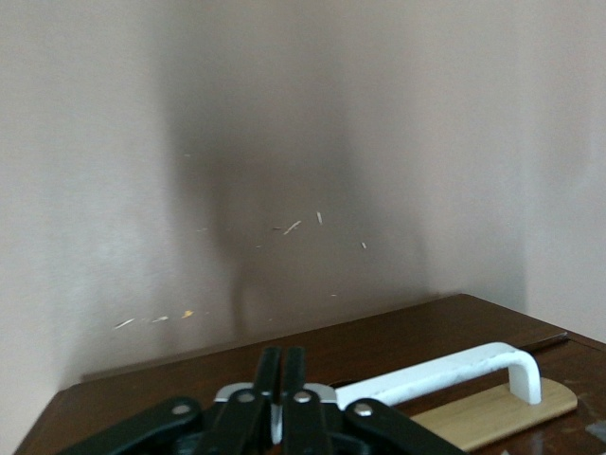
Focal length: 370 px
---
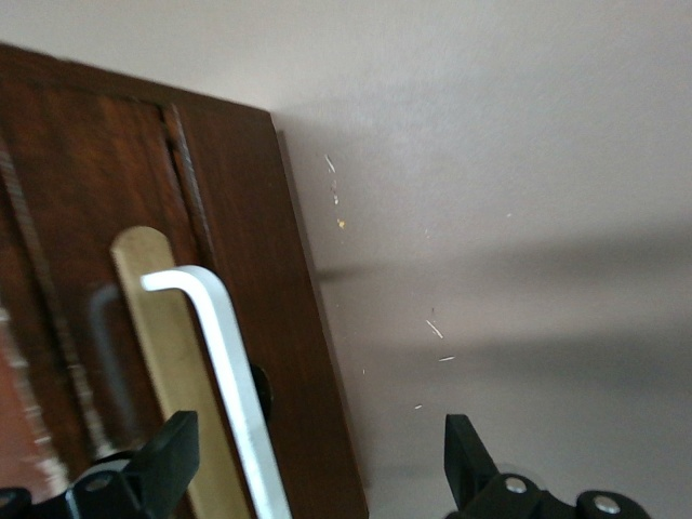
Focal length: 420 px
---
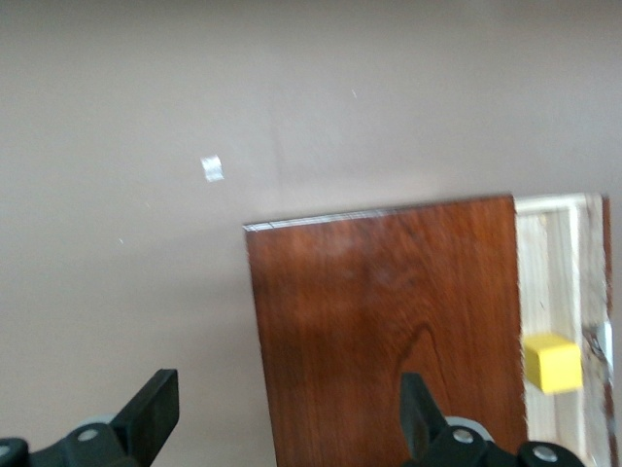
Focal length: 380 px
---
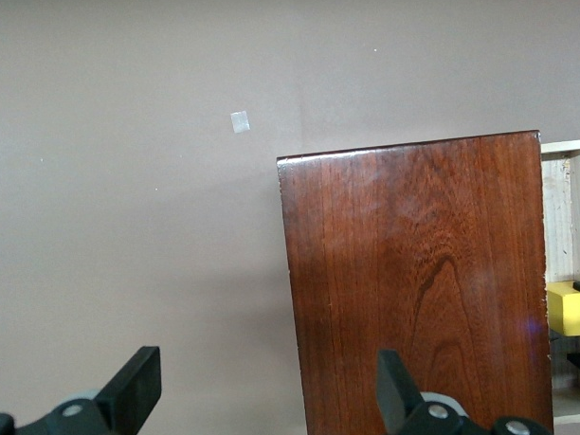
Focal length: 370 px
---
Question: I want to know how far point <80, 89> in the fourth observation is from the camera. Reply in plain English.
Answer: About 55.8 centimetres from the camera.

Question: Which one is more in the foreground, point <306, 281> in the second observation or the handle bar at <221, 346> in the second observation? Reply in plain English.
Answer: It's the handle bar at <221, 346> in the second observation.

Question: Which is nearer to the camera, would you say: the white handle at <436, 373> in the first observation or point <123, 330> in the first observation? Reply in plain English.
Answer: The white handle at <436, 373> in the first observation is closest.

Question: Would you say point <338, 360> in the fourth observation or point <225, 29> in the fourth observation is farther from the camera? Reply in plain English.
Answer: The more distant is point <225, 29> in the fourth observation.

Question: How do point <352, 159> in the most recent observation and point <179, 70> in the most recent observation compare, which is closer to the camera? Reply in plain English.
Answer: point <352, 159> in the most recent observation

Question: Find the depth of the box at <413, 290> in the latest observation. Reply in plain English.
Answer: The camera is 36.5 centimetres from the box at <413, 290> in the latest observation.

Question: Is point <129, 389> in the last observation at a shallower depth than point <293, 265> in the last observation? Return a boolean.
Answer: True

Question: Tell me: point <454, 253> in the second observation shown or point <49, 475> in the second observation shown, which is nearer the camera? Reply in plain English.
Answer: Point <49, 475> in the second observation shown is nearer the lens.

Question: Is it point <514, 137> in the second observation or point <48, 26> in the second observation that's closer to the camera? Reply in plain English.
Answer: Looks like point <514, 137> in the second observation.

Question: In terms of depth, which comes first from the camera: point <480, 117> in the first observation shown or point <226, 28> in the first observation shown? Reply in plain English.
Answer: That's point <226, 28> in the first observation shown.

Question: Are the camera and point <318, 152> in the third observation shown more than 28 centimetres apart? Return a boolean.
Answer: True

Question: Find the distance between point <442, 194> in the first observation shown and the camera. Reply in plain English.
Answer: Point <442, 194> in the first observation shown sits about 33.5 centimetres away.

